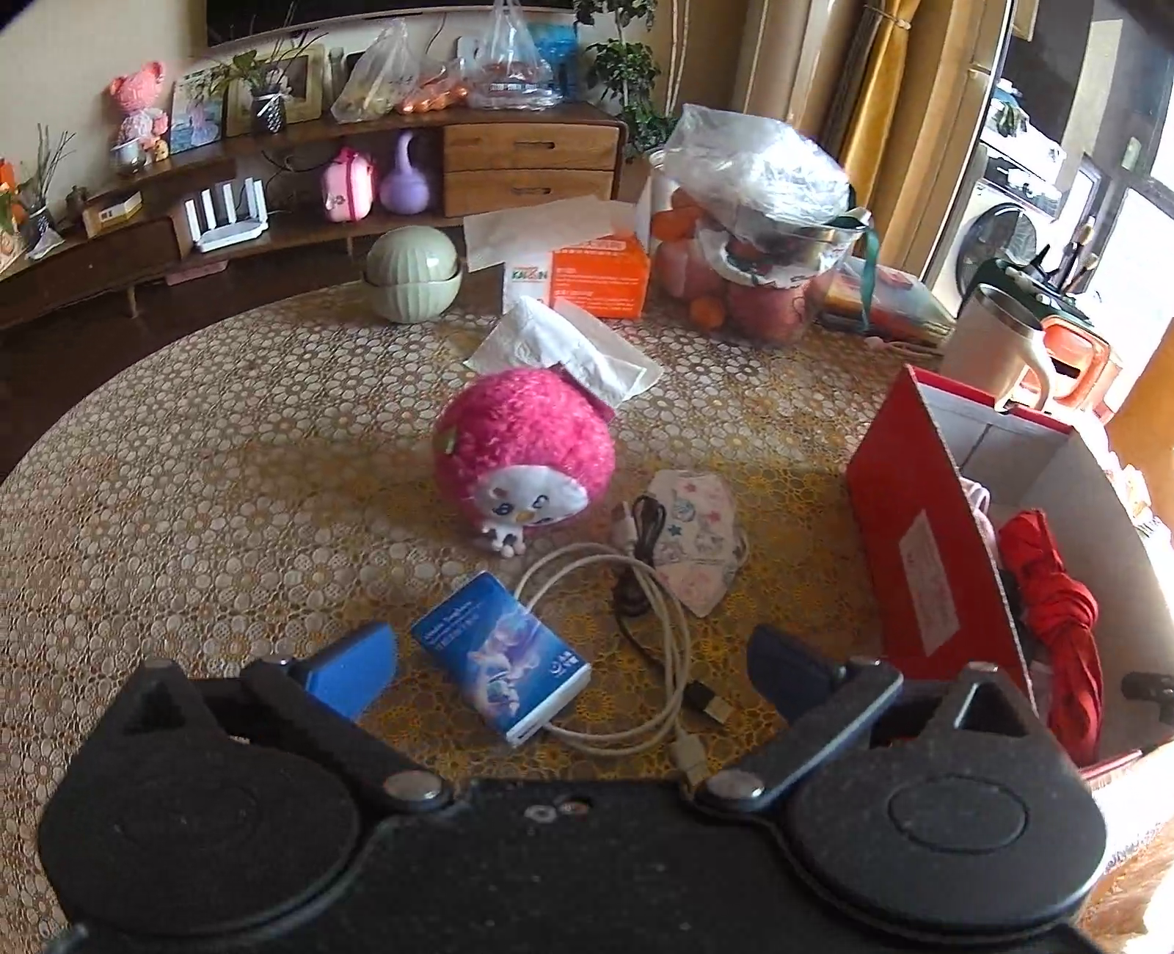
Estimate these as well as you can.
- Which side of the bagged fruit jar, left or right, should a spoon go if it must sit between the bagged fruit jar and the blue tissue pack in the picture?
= left
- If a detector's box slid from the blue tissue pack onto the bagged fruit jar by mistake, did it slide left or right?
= right
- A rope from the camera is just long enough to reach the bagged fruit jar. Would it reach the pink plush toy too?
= yes
